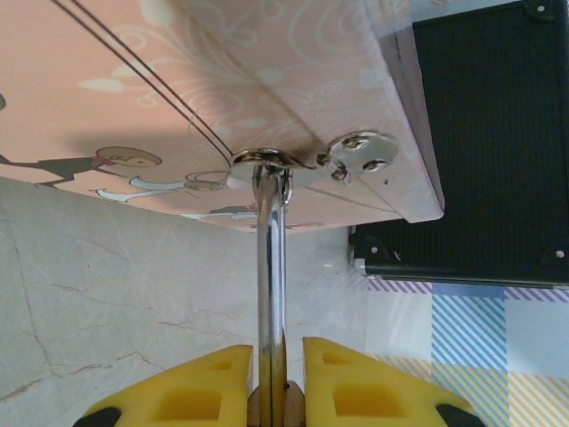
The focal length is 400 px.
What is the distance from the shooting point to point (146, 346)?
16.0 cm

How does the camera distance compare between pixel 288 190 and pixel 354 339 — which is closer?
pixel 288 190

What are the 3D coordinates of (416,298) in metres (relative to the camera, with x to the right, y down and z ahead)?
(0.184, 0.119, 0.560)

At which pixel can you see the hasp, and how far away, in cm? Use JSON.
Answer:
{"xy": [268, 159], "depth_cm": 8.0}

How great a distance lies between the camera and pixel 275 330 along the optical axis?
8.3cm

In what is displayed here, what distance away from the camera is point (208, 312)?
0.199 meters

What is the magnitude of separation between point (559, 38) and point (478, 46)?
2.80 inches

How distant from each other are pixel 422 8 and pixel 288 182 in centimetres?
59.5

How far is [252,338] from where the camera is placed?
0.240 metres

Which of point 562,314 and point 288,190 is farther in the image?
point 562,314

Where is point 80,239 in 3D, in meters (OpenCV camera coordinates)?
(-0.069, 0.009, 0.132)

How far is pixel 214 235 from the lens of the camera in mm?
204

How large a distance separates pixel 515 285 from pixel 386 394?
14.32 inches

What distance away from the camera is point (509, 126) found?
15.43 inches

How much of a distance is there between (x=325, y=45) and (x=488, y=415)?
0.569 metres

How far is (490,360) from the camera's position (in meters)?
0.505

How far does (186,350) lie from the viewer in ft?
0.598

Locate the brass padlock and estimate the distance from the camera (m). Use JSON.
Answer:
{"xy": [276, 420], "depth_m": 0.073}
